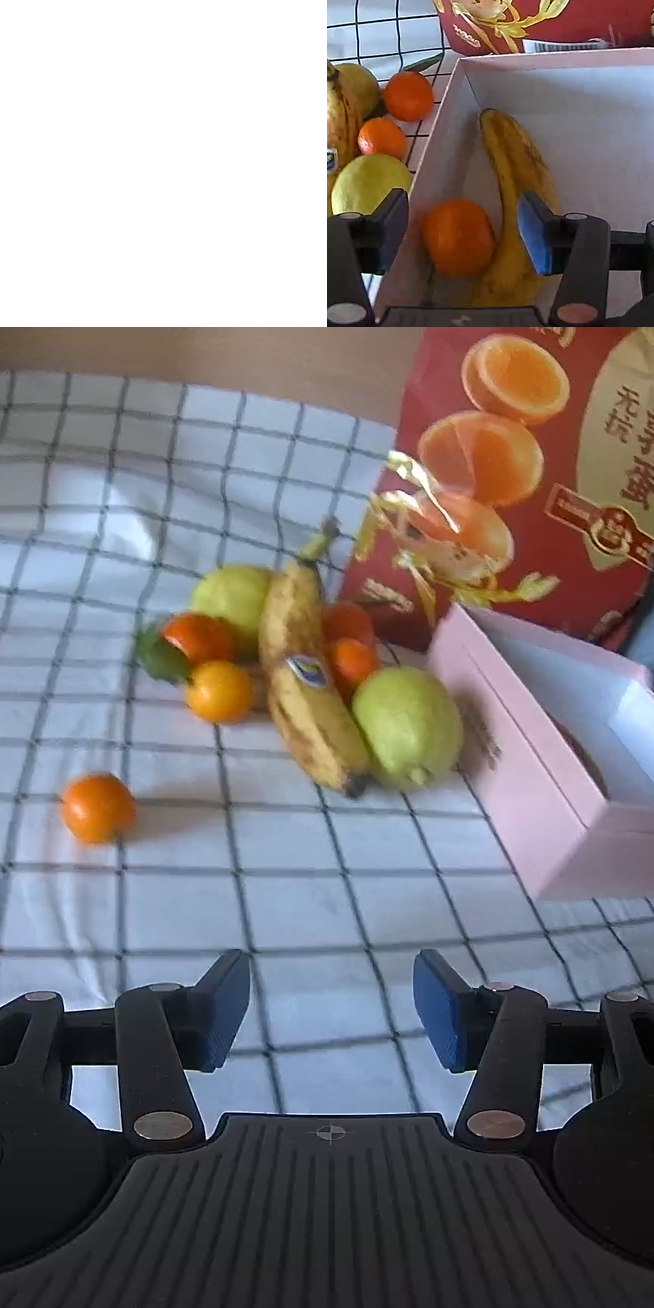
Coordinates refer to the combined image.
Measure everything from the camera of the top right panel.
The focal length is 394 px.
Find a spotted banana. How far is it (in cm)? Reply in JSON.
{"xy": [334, 140], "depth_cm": 31.8}
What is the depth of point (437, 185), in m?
0.249
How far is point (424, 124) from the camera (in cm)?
35.6
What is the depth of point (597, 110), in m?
0.288
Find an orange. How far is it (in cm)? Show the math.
Position in the image: (458, 236)
Edges: (421, 243), (494, 234)
Apparent size = sqrt((494 - 421)^2 + (243 - 234)^2) = 74 px
True size: about 4.4 cm
Distance = focal length * true size / apparent size = 394 * 4.4 / 74 = 23.4 cm
